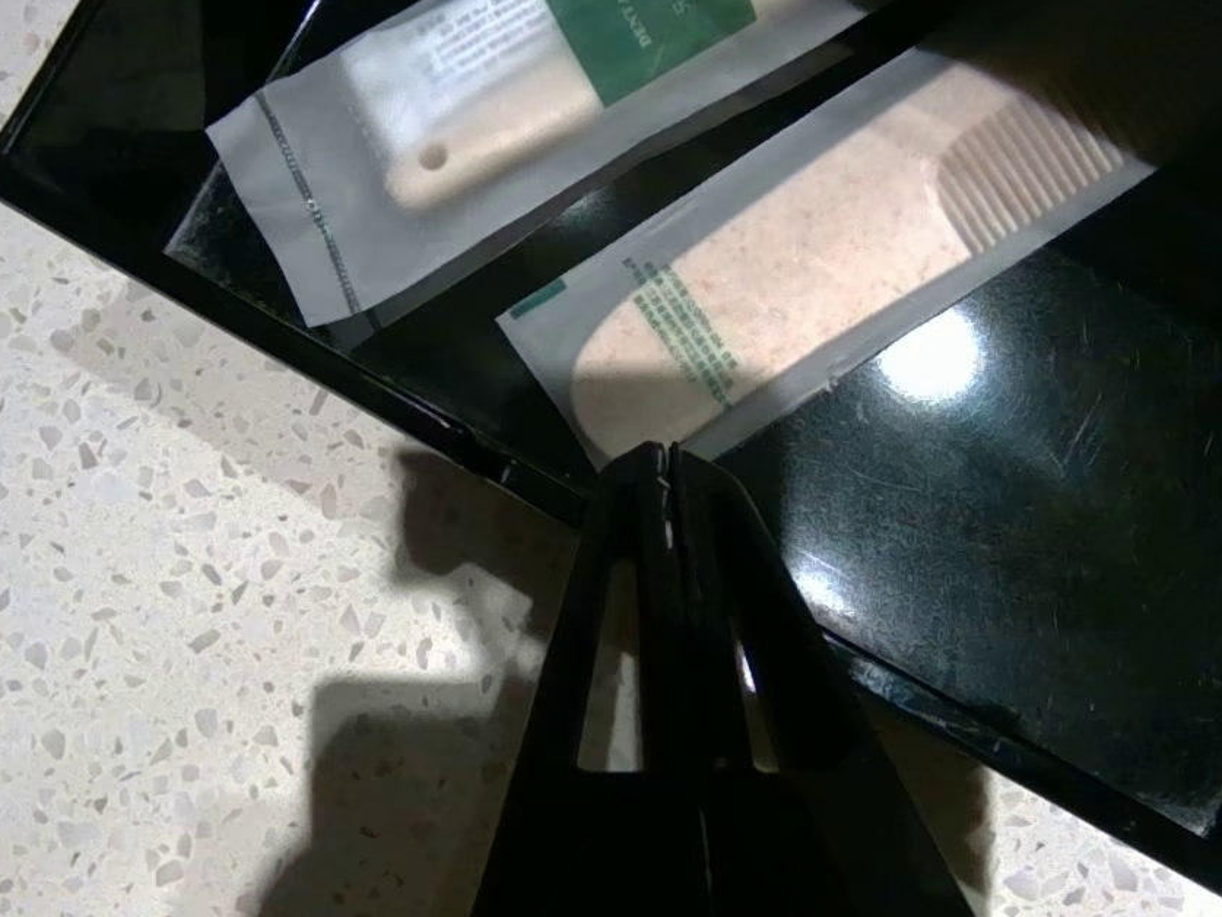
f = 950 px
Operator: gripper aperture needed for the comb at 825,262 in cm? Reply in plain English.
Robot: I'd estimate 4 cm.
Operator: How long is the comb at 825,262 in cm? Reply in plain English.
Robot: Roughly 9 cm.
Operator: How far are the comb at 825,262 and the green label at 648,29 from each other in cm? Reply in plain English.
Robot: Approximately 4 cm.
